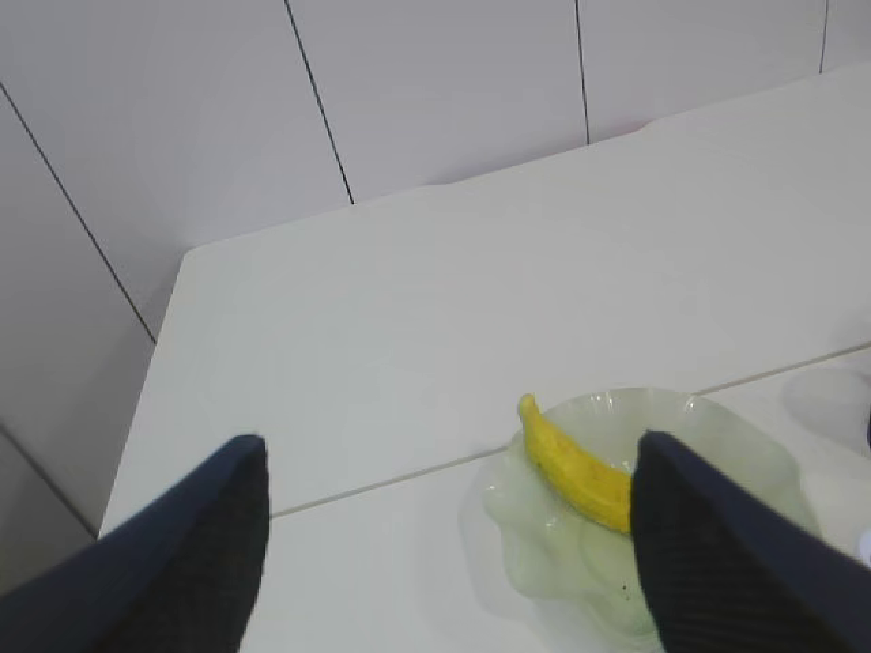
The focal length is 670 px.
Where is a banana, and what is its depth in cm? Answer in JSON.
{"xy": [579, 470], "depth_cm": 51.7}
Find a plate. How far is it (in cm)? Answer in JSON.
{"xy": [708, 423], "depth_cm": 52.4}
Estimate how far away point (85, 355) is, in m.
1.192
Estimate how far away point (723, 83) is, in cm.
108.4
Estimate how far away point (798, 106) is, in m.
1.029
